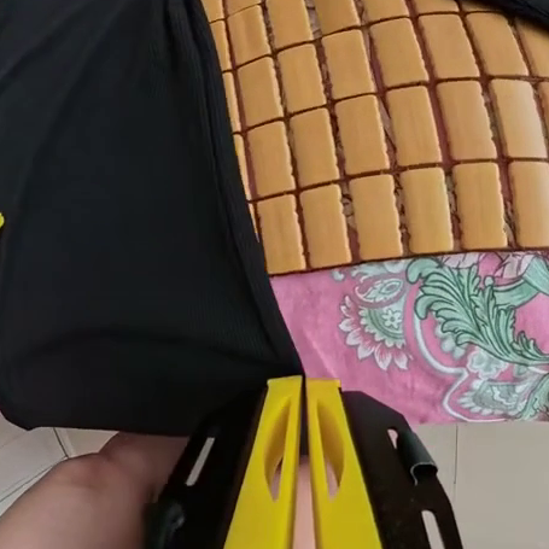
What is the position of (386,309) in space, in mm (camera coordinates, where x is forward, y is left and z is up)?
(171, -58, -16)

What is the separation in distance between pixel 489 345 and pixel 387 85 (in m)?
0.142

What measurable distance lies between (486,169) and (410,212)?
4.3 centimetres

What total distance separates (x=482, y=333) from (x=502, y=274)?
0.032 metres

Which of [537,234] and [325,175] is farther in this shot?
[325,175]

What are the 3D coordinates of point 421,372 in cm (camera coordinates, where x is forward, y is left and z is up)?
(16.8, -8.0, -5.0)

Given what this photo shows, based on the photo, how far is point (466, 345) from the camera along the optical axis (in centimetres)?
15.6

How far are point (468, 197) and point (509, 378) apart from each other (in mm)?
98

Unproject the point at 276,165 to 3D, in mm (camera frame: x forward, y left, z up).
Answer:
(187, -1, 60)

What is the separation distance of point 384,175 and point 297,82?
0.235 ft

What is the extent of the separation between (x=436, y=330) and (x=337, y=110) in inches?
4.89

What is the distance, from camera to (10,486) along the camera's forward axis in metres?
0.972

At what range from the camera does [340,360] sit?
186 millimetres

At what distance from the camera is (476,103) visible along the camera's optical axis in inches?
5.58

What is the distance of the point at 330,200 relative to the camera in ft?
0.577

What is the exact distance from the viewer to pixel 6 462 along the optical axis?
100.7 centimetres

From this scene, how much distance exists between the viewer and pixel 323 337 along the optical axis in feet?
0.615

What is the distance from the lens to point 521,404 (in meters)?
0.154

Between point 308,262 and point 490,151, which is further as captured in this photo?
point 308,262

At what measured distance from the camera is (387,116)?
0.525 feet
